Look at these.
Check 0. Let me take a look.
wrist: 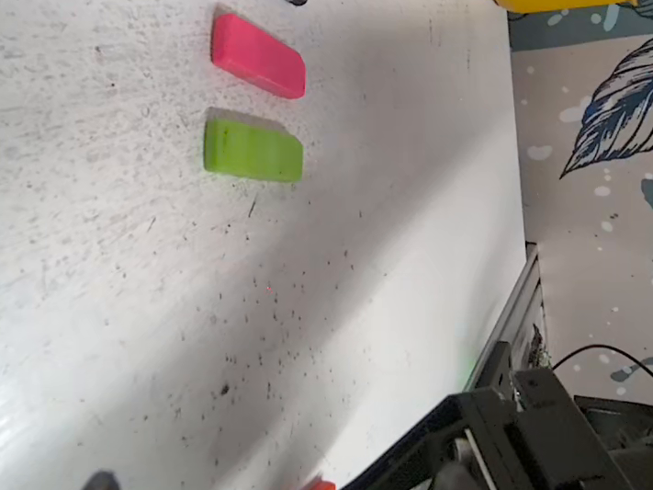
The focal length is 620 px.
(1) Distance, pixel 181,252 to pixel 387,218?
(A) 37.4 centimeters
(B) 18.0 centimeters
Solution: B
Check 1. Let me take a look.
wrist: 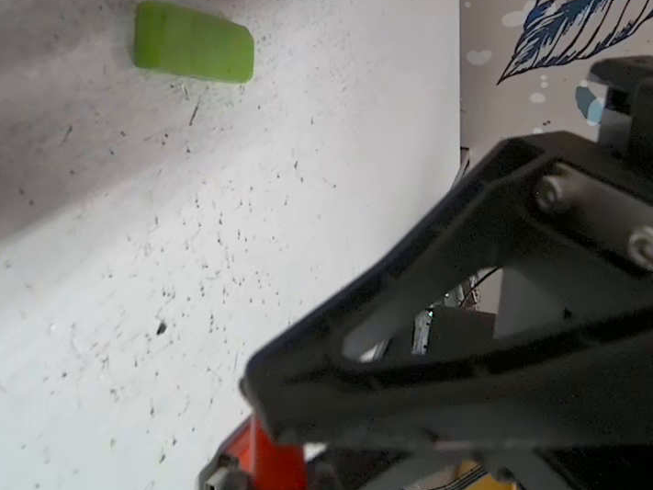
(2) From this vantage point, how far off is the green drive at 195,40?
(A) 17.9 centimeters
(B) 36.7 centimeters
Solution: A
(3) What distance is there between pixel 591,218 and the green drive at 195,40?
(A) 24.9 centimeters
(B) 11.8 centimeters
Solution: B
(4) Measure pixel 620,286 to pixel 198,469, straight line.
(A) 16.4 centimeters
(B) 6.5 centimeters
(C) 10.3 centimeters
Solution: A
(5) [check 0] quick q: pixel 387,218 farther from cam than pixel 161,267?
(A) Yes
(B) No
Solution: A
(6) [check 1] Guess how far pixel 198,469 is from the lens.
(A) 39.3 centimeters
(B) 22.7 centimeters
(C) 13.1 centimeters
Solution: B
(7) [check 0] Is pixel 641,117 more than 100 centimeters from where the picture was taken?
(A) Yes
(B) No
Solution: B
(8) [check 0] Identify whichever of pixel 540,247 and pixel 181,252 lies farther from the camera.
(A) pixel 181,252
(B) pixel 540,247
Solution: B
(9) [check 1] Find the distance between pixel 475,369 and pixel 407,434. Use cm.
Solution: 1.3 centimeters
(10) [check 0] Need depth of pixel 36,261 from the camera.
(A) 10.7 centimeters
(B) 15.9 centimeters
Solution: B
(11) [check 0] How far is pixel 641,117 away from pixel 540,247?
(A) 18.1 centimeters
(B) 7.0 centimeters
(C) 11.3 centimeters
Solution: A
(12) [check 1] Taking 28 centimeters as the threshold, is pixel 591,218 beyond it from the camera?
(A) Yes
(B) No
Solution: B
